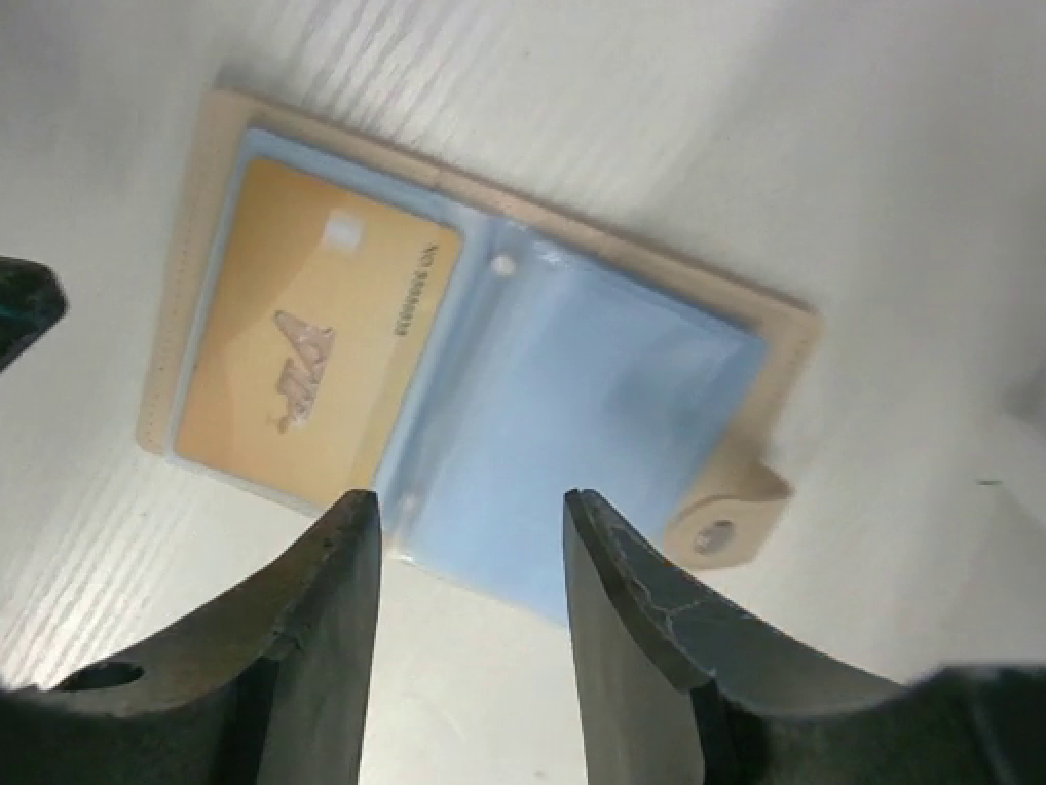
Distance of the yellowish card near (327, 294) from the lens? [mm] About 222 mm
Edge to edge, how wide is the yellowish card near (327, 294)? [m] About 0.054 m
